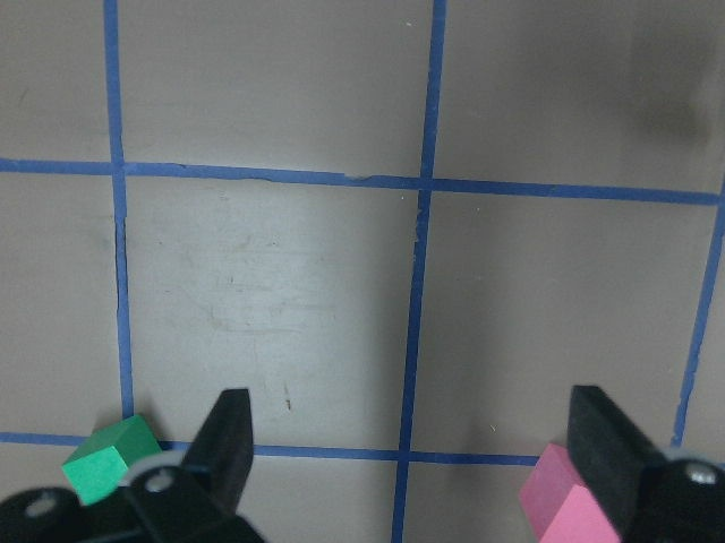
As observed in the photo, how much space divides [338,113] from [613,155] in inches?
8.47

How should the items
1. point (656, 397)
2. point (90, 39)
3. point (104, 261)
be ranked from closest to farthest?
point (90, 39) → point (104, 261) → point (656, 397)

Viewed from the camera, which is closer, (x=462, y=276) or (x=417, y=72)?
(x=417, y=72)

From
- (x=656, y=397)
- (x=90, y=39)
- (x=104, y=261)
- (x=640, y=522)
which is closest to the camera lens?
(x=640, y=522)

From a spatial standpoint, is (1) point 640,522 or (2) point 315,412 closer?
(1) point 640,522

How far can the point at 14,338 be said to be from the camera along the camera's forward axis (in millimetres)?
439

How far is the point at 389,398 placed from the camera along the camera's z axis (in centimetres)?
45.5

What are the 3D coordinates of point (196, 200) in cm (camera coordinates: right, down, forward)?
(-13.7, -5.4, 41.5)

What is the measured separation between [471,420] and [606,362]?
0.408 ft

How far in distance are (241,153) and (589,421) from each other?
34.1cm

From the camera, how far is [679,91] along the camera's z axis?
401 mm

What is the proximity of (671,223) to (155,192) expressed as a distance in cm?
40.9

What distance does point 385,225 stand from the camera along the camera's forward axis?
421mm

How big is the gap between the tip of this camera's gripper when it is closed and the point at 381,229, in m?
0.272

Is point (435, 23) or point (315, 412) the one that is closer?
point (435, 23)

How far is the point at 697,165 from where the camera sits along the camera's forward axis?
0.413m

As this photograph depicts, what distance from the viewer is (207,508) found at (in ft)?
0.289

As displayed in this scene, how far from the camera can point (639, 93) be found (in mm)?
401

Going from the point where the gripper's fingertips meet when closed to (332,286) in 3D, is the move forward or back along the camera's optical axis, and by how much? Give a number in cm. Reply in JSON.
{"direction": "forward", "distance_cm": 27.2}

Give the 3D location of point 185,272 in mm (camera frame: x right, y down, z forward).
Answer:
(-150, 2, 428)

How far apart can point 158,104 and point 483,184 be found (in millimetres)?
255

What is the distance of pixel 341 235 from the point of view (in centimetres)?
42.2

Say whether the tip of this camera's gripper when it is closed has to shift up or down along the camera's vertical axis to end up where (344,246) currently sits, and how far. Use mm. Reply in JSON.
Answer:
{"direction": "up", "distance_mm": 58}

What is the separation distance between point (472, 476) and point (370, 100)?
1.096ft

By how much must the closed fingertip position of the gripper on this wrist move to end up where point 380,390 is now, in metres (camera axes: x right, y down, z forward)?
(-0.004, 0.065, 0.294)

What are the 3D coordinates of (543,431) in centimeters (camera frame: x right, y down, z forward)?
(15.0, 14.2, 46.3)

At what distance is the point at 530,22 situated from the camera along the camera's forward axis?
38.9 centimetres
